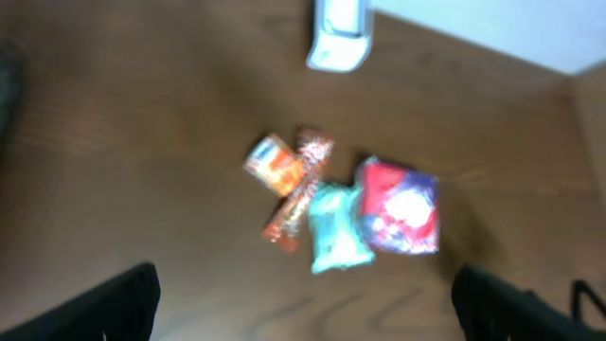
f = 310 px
Teleop check — nudging the hand 53 centimetres forward, would it still be short of the teal packet? True or false? Answer: false
Q: lateral offset of the teal packet from the end effector's fingertips. No need to be exact. Answer: right by 5 centimetres
